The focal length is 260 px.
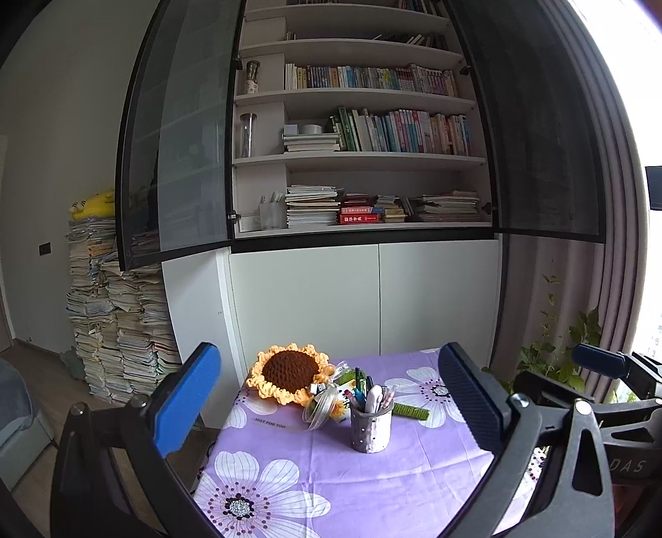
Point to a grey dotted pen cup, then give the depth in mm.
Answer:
[370,430], 357 mm

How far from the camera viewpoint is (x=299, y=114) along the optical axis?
988 mm

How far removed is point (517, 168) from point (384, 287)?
0.686 meters

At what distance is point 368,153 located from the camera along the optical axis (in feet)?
2.838

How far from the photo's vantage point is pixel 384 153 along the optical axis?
86.6 cm

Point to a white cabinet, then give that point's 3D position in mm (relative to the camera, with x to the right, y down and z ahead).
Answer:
(365, 297), at (121, 100, 903)

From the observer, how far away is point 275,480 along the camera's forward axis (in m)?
0.308

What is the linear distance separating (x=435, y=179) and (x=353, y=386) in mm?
1039

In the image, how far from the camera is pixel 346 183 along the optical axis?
3.748 ft

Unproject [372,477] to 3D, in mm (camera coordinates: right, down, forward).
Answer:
(64, 328, 309)

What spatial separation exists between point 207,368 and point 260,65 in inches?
45.80

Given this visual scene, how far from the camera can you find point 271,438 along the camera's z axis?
0.410m

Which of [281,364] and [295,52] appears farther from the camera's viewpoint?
[295,52]

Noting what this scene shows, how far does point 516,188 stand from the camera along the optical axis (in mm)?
765

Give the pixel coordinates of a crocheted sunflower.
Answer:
[289, 373]

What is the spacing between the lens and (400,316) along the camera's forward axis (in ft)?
3.027

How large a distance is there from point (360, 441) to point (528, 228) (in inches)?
33.84

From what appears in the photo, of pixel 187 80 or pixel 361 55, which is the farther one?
pixel 361 55

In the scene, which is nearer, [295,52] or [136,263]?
[136,263]

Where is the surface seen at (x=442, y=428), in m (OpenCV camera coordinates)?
(0.213, 0.306, 0.398)

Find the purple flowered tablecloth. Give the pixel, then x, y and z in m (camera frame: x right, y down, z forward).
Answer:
(374, 481), at (0.067, 0.330, 0.302)
